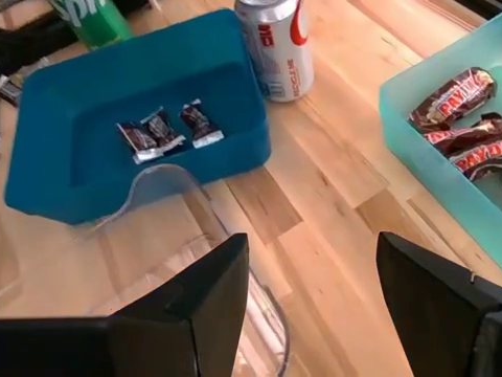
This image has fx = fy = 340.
Q1. Which way should a virtual pan shift the view, right or left, so that the blue tray at (59, 156) drifts toward the centre?
A1. Left.

Q2. A person stands in front of the camera, facing it. Which of their hands, left or right, is farther from the blue tray at (59, 156)?
A2. Left.

